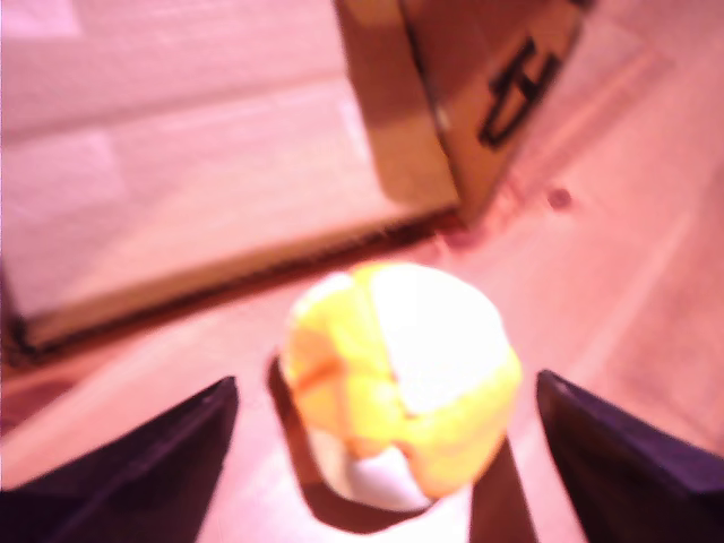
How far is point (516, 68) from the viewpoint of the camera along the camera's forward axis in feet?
0.464

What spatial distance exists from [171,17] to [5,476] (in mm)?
126

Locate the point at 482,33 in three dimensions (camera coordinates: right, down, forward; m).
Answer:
(0.034, -0.070, 0.147)

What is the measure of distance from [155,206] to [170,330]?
3.5 centimetres

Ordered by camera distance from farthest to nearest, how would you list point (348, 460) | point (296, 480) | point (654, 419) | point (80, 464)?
point (654, 419) → point (296, 480) → point (348, 460) → point (80, 464)

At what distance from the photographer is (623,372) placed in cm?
16.3

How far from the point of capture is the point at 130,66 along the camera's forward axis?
0.461 ft

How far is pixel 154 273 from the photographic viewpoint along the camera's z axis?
0.139 metres

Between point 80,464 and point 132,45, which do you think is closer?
point 80,464

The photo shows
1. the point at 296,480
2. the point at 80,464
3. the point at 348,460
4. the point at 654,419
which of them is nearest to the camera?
the point at 80,464

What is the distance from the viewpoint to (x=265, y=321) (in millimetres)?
151

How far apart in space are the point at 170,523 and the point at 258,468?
0.035 metres

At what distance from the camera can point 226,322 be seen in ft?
0.489

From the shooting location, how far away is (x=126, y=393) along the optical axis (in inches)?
5.27

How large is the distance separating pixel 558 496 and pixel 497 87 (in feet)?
0.380

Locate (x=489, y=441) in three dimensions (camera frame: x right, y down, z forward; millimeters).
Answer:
(27, 37, 113)

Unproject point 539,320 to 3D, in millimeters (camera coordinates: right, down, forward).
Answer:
(57, 15, 168)

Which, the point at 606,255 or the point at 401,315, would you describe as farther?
the point at 606,255

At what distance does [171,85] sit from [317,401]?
0.098 meters

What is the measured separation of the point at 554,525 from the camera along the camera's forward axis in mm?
134

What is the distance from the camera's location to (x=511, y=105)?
0.485 feet

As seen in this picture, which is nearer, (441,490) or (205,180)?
(441,490)

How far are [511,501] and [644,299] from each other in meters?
0.091
